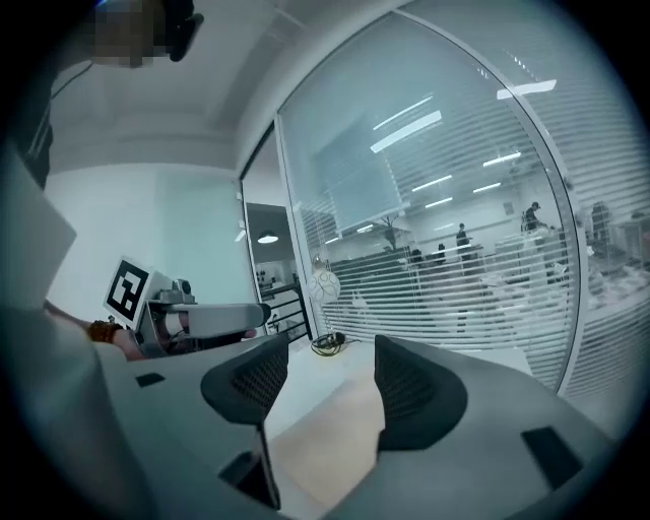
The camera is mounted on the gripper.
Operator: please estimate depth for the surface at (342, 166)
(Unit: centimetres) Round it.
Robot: The depth is 63 cm.
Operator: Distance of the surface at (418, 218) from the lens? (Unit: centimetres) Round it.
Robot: The depth is 47 cm.
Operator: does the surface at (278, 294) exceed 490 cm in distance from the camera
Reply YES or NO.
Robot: NO
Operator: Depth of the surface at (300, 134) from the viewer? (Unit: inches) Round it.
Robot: Close to 31 in.
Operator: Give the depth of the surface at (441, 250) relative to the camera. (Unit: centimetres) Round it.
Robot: Around 43 cm.
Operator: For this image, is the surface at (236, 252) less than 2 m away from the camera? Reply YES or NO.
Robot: YES
